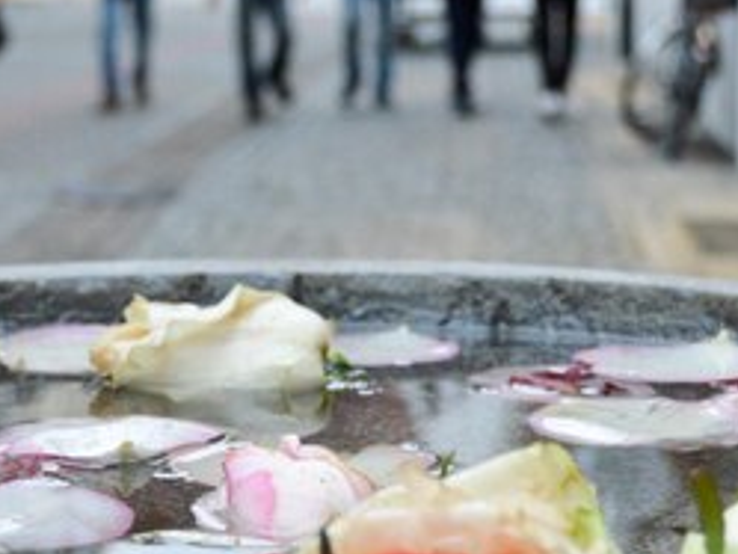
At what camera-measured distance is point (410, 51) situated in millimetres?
26694

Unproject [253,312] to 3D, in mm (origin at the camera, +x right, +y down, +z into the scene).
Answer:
(-111, 34, 2527)

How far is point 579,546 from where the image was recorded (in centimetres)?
156

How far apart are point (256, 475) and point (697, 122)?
14353mm

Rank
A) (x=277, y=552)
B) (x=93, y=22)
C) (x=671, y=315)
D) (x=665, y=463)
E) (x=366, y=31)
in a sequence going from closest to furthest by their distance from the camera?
1. (x=277, y=552)
2. (x=665, y=463)
3. (x=671, y=315)
4. (x=366, y=31)
5. (x=93, y=22)

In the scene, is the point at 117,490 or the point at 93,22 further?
the point at 93,22

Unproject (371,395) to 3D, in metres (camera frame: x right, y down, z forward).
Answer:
(0.00, 0.12, 2.59)

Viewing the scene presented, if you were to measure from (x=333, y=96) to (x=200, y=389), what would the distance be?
1711 centimetres

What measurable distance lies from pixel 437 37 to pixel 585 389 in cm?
2469

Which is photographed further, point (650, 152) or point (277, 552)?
point (650, 152)

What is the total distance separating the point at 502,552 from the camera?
1538mm

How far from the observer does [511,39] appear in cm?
2797

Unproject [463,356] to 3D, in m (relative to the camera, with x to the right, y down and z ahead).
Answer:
(0.10, 0.09, 2.81)

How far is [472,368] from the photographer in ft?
8.99

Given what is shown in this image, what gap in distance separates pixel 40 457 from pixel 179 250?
23.8 ft

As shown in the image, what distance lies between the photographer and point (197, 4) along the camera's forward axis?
40132 millimetres

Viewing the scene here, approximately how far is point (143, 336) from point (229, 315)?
9cm

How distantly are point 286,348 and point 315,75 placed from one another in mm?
20235

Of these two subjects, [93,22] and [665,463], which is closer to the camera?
[665,463]

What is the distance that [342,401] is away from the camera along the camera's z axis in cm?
255

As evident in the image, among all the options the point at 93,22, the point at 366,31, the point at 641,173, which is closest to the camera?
the point at 641,173

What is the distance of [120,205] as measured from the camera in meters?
11.5

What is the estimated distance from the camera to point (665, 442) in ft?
7.76
